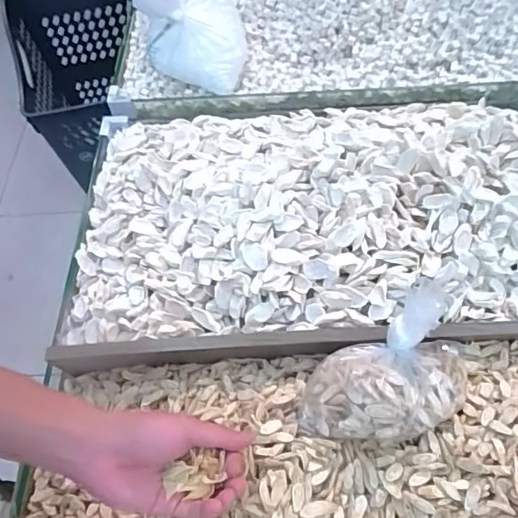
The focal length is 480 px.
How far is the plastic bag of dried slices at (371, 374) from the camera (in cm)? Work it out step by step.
Opposite edges: (298, 424), (444, 309)
Real size ~ 16.6 cm
Size in pixels = sqrt((444 - 298)**2 + (424 - 309)**2) = 186 px
Distance = focal length * real size / size in pixels = 480 * 16.6 / 186 = 42.8 cm
